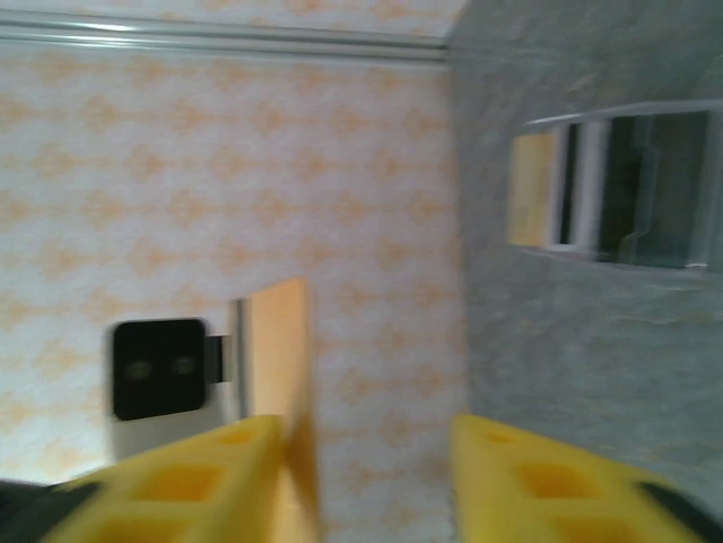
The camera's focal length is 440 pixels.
camera to the surface at (604, 175) distance pls
Options: 145 mm | 287 mm
287 mm
Let me know the depth of the surface at (680, 86).
Options: 956 mm | 153 mm | 282 mm | 519 mm
282 mm
Depth reading at the surface at (170, 127)?
Options: 425 mm | 1055 mm | 669 mm
669 mm
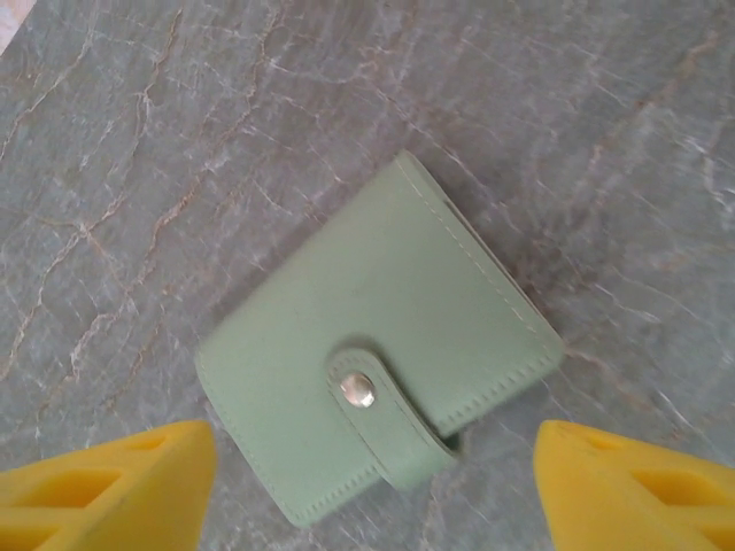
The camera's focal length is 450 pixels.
camera to the surface at (238, 48) distance pls
Options: 102 mm | 170 mm
170 mm
Let me know the depth of the surface at (16, 372).
Options: 144 mm | 233 mm | 89 mm
233 mm
Depth reading at the surface at (183, 113)?
Options: 181 mm | 845 mm | 392 mm
181 mm
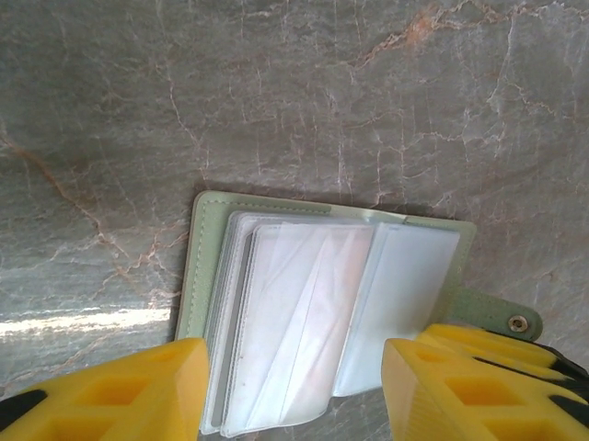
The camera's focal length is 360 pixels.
camera to the surface at (501, 181) distance pls
Options: 418 mm | 824 mm | 212 mm
212 mm
Let me know the depth of the surface at (216, 223).
Options: 135 mm | 68 mm
135 mm
Depth reading at the surface at (128, 50)?
Options: 153 mm | 105 mm
105 mm
